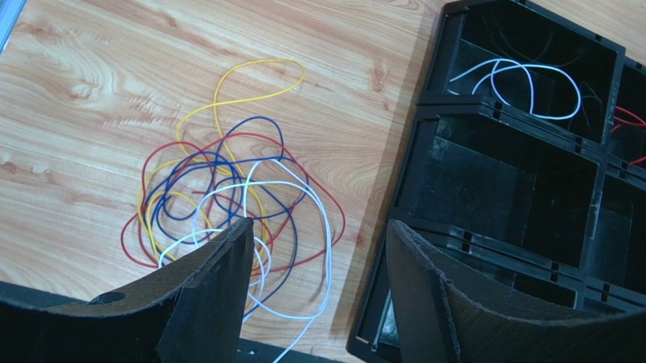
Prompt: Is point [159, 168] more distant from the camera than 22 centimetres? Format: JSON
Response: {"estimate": true}

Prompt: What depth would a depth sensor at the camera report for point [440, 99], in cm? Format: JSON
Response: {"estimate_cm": 35.7}

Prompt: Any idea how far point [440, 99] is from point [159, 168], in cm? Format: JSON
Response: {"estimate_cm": 26.6}

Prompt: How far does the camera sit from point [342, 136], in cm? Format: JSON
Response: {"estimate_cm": 38.0}

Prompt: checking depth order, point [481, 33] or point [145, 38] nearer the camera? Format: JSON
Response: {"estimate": "point [145, 38]"}

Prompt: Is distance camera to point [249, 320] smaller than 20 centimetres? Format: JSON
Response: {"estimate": false}

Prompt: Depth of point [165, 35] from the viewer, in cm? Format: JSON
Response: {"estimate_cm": 34.6}

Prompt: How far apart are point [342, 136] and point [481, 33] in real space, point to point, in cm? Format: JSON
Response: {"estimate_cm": 19.4}

